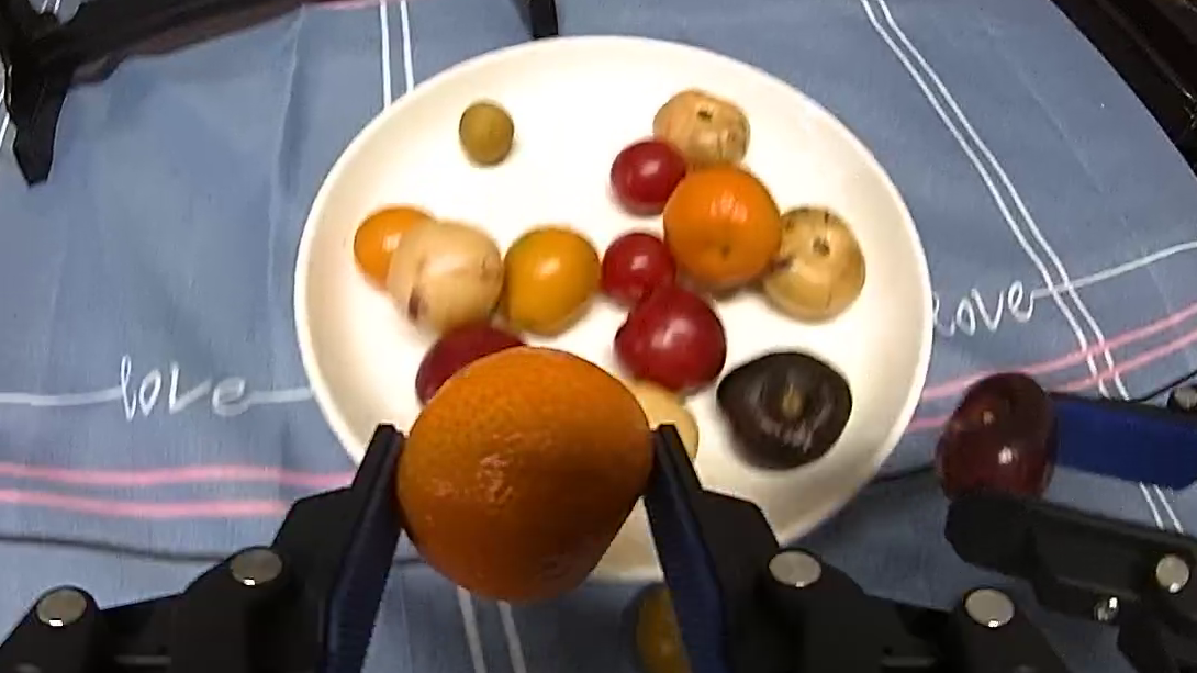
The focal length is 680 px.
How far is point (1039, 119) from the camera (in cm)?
32.3
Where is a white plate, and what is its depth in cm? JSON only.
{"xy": [580, 98], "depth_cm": 32.6}
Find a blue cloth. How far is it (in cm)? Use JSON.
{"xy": [74, 395], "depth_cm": 25.5}
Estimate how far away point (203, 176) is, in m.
0.324
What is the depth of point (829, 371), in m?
0.221
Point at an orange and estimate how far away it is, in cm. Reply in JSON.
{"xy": [525, 460], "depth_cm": 9.6}
